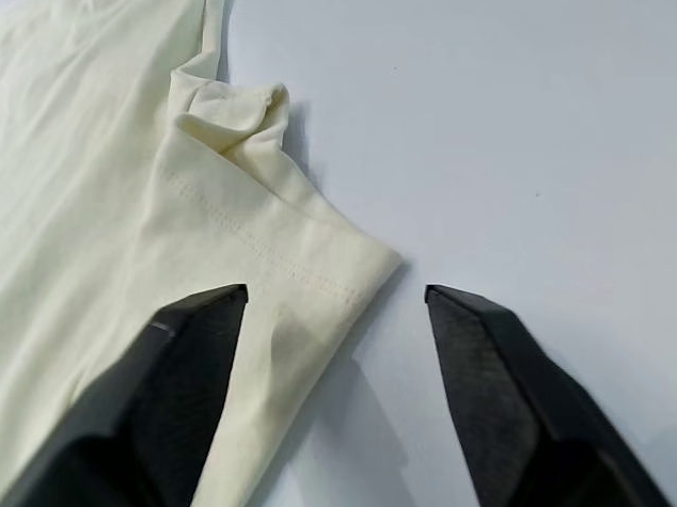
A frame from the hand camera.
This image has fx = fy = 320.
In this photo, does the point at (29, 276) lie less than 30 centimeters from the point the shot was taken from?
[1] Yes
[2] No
1
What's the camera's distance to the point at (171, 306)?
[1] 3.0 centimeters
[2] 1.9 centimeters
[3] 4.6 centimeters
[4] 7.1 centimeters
4
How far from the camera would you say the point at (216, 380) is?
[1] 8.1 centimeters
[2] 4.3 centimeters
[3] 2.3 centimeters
1
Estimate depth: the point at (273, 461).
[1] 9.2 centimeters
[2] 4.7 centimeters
1
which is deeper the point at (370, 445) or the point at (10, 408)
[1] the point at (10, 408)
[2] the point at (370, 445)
1
